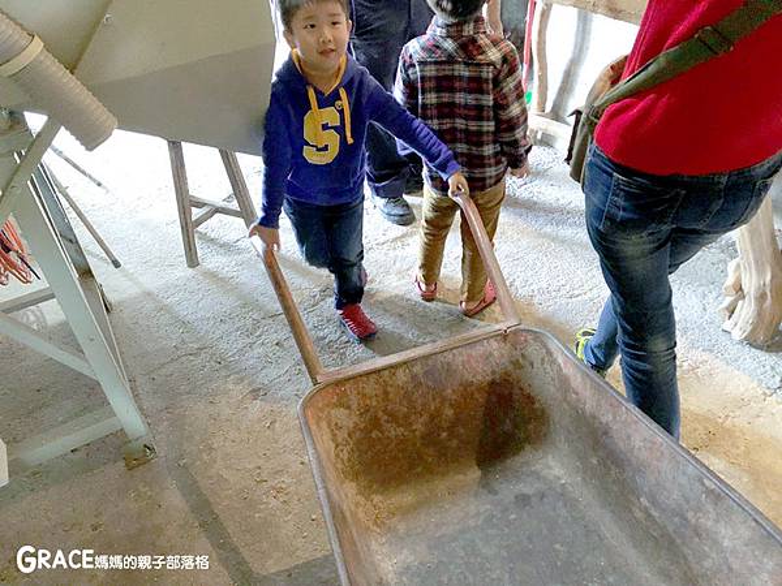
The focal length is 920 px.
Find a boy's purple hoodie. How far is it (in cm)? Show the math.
Location: (331, 138)
Edges: (263, 156), (415, 117)
Size in pixels = √((415 - 263)² + (156 - 117)²) = 157 px
Real size ≈ 37.3 cm
Depth = focal length · real size / size in pixels = 920 · 37.3 / 157 = 218.6 cm
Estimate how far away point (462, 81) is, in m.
2.280
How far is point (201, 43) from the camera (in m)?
1.822
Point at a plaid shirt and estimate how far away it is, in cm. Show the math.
Location: (467, 98)
Edges: (434, 18), (501, 180)
Size in pixels = √((501 - 434)² + (180 - 18)²) = 175 px
Real size ≈ 43.8 cm
Depth = focal length · real size / size in pixels = 920 · 43.8 / 175 = 230.3 cm
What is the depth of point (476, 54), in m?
2.241
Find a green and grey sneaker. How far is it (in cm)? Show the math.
Location: (583, 344)
Edges: (579, 330), (604, 378)
Size in pixels = √((604 - 579)² + (378 - 330)²) = 54 px
Real size ≈ 14.5 cm
Depth = focal length · real size / size in pixels = 920 · 14.5 / 54 = 247.0 cm
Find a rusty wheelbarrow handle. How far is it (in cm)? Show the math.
Location: (300, 324)
Edges: (284, 309), (495, 259)
Size in pixels = √((495 - 284)² + (309 - 259)²) = 217 px
Real size ≈ 43.7 cm
Depth = focal length · real size / size in pixels = 920 · 43.7 / 217 = 185.3 cm
